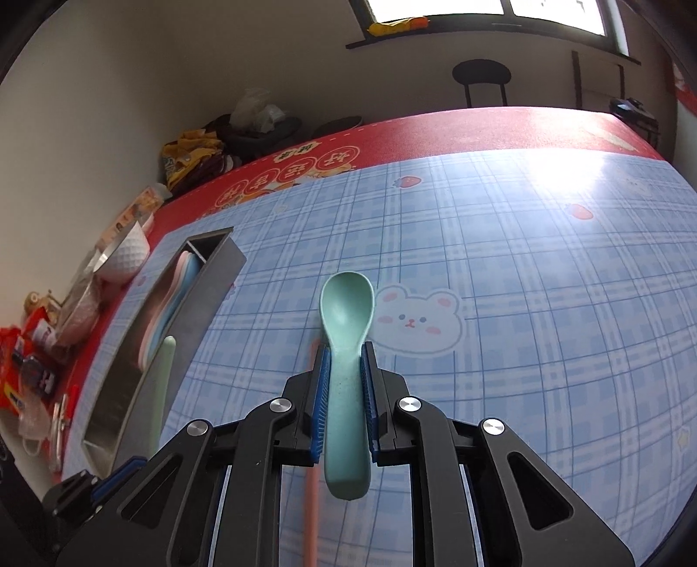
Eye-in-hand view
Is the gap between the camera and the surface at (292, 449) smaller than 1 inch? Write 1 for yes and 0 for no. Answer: 0
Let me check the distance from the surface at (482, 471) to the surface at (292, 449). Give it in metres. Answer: 0.053 metres
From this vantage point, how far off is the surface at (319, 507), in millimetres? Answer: 110 millimetres
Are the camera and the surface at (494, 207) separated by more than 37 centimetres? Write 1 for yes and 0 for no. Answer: 0
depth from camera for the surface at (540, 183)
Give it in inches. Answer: 7.9 inches
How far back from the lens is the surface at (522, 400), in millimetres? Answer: 110 millimetres
